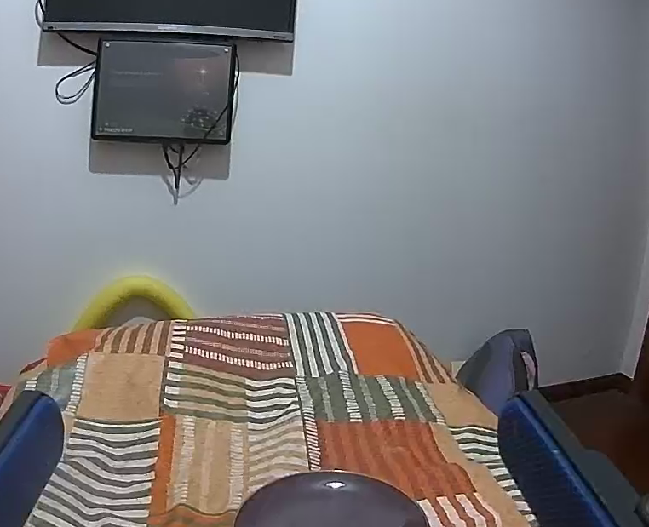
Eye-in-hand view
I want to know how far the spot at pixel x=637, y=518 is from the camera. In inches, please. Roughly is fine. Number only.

3

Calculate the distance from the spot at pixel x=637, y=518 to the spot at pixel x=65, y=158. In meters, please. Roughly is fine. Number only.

1.56

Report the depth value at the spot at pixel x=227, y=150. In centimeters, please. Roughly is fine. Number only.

149

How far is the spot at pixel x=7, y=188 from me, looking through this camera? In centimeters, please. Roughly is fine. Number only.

133

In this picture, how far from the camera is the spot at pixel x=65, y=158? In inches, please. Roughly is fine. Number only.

54

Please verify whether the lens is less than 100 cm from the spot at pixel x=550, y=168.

No

